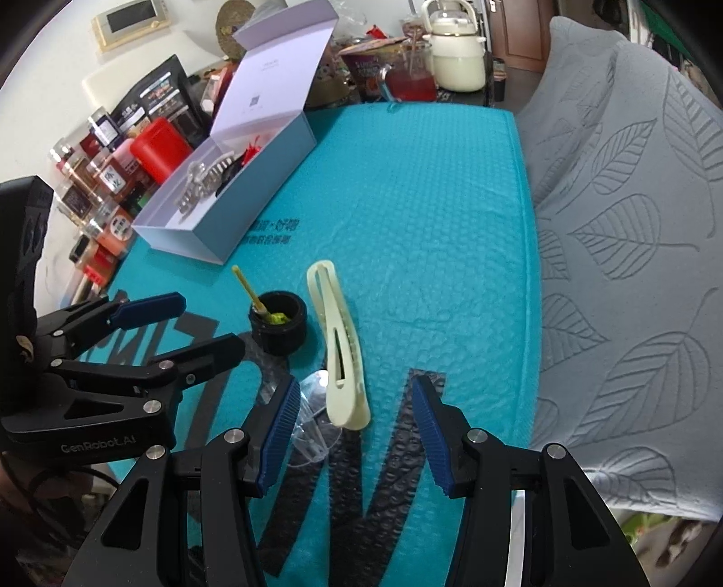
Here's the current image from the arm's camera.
> Pick the farther one: the cream hair clip seen at (339,352) or the point at (352,176). Use a full sentence.
Of the cream hair clip seen at (339,352) and the point at (352,176), the more remote from the camera is the point at (352,176).
> Is the gap between the camera and the point at (340,363) smaller than 70 mm? (Y/N)
N.
> Can you estimate how far the cream hair clip seen at (339,352) is from the point at (325,351)? Use a full sentence.
The point at (325,351) and the cream hair clip seen at (339,352) are 24 mm apart.
> What distance is the point at (443,184) from the camera at? Use a full sentence.
The range from the camera to the point at (443,184) is 237 mm.
> Is the point at (564,329) more in the foreground than the point at (325,351)? (Y/N)
N.
> Which one is farther, camera-wise: the point at (524,172) or the point at (387,484)? Use a full sentence.
Given the point at (524,172) and the point at (387,484), the farther one from the lens is the point at (524,172).
